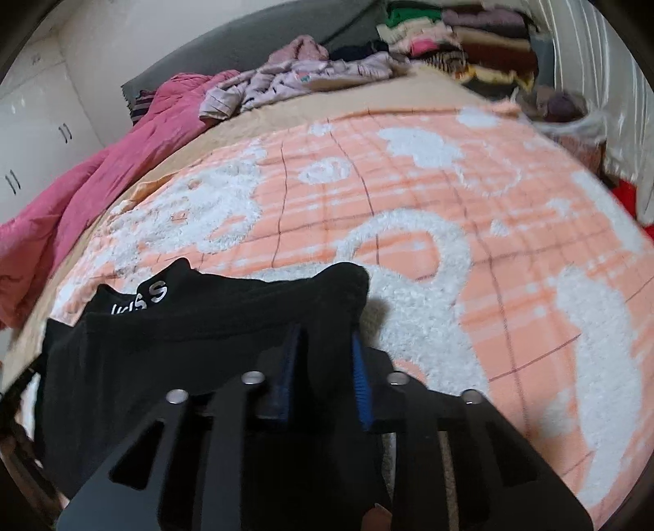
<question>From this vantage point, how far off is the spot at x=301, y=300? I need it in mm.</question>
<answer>The spot at x=301, y=300 has a depth from the camera of 142mm.</answer>
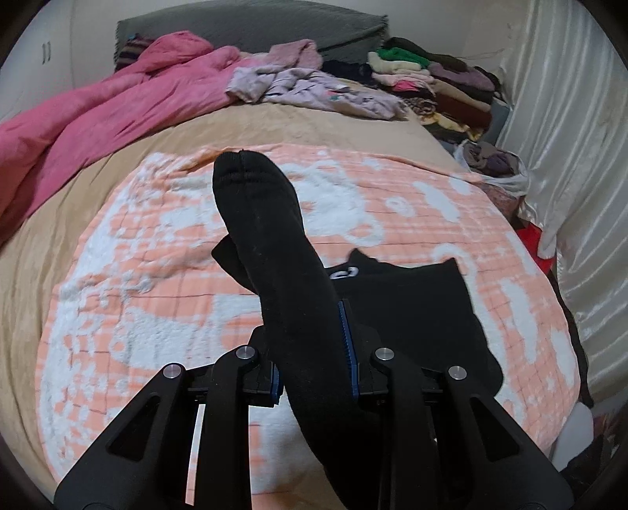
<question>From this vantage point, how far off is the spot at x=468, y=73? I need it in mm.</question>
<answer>The spot at x=468, y=73 has a depth from the camera of 1151mm.</answer>
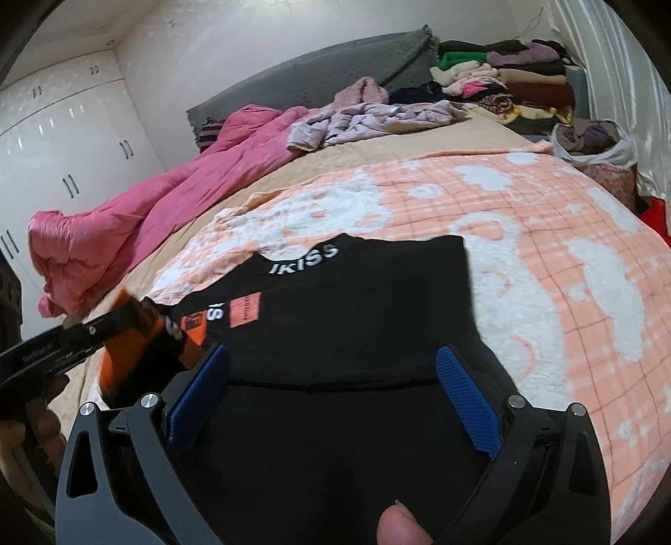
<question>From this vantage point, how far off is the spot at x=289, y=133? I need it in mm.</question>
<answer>The spot at x=289, y=133 has a depth from the camera of 942mm.</answer>
